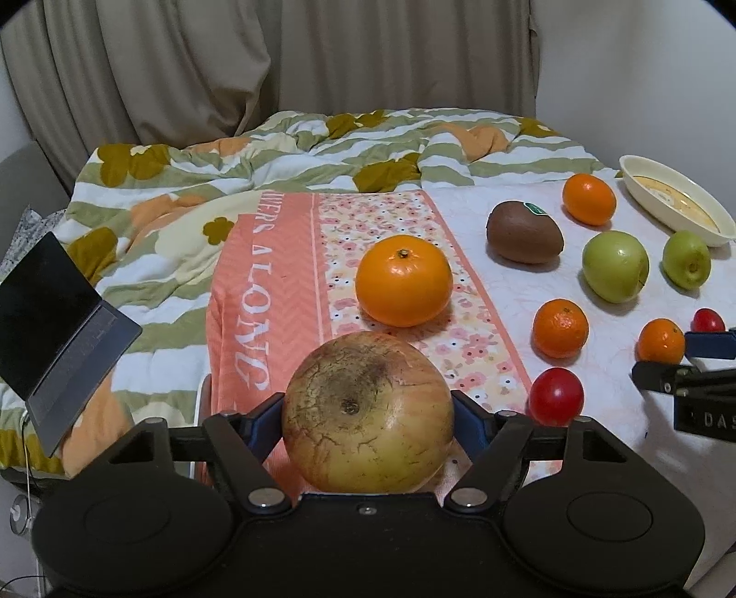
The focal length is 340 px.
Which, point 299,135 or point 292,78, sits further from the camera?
point 292,78

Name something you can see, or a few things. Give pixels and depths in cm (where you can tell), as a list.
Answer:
- large yellow-brown apple (368, 413): 11.7 cm
- bed (322, 152)
- open laptop (50, 318)

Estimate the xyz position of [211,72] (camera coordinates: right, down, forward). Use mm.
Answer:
(-548, -868, 874)

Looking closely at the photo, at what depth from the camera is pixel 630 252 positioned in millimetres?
186

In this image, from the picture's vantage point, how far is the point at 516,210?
0.754 feet

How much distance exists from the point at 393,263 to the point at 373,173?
0.604 m

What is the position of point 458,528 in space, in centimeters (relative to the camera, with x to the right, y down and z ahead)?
(1.6, 3.8, 5.3)

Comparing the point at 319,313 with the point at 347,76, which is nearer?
the point at 319,313

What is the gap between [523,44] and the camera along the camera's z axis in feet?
3.161

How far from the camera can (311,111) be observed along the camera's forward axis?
46.92 inches

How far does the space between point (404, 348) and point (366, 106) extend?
56.06 inches

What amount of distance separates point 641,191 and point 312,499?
437mm

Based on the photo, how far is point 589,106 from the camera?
865mm

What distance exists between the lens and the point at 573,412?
0.487ft

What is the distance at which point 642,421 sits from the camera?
15.2 cm

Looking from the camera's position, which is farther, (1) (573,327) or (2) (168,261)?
(2) (168,261)

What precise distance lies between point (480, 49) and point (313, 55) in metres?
0.705

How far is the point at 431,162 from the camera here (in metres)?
0.685
